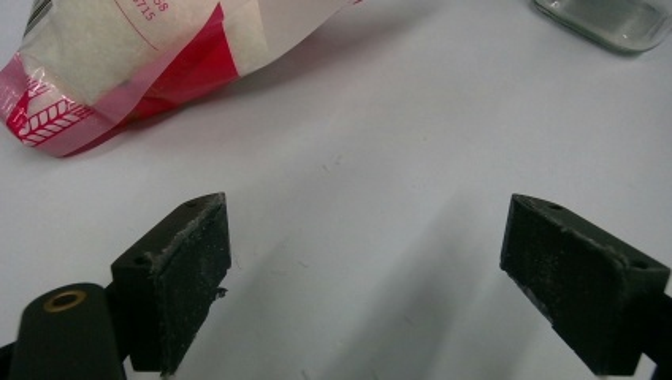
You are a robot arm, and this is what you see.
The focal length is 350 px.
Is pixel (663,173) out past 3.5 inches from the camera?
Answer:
yep
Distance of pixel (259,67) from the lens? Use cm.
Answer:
12.6 centimeters from the camera.
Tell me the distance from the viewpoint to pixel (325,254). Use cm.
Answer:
I'd estimate 12.5 centimeters.
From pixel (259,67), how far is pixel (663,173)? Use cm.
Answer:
approx 18.2 centimeters
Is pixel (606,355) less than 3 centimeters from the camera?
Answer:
nope
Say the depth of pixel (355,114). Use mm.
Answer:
I'd say 157 millimeters.
